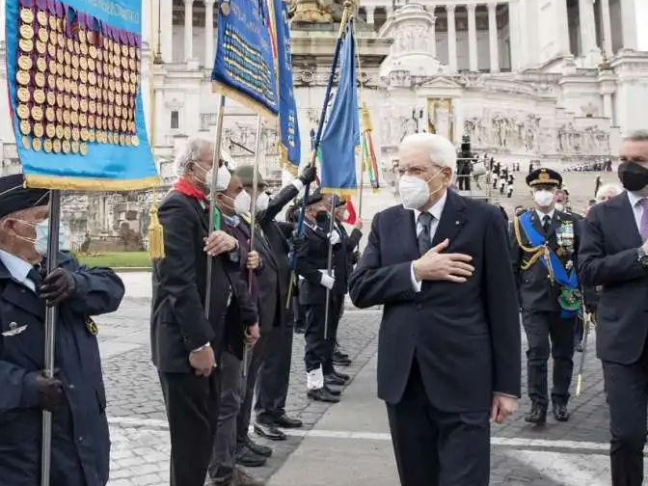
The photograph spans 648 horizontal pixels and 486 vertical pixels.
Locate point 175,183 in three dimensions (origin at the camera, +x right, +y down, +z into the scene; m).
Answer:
(-0.96, -0.38, 4.05)

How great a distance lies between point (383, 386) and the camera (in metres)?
3.11

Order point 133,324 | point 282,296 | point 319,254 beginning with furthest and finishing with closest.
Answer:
1. point 133,324
2. point 319,254
3. point 282,296

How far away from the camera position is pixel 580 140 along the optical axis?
165 feet

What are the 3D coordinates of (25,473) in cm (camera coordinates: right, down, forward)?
(-125, 97, 266)

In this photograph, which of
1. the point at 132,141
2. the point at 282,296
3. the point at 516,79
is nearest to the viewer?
the point at 132,141

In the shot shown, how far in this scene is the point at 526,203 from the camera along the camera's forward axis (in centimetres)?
2820

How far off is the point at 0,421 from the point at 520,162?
46.0 metres

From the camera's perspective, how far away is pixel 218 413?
12.8 feet

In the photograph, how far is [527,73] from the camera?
6179cm

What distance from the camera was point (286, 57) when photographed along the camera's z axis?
20.5ft

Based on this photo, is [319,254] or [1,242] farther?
[319,254]

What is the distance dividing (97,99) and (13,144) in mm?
42638

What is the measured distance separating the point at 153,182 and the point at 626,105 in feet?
208

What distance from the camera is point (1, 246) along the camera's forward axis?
276 centimetres

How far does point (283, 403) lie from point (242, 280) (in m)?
2.01

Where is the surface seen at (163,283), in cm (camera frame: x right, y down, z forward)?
(-92, 23, 360)

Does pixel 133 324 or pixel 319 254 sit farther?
pixel 133 324

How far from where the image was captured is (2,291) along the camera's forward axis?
270 centimetres

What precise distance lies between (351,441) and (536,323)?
7.14 ft

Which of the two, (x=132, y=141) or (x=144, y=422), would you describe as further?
(x=144, y=422)

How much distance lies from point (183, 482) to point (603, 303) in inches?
110

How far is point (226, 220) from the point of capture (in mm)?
4342
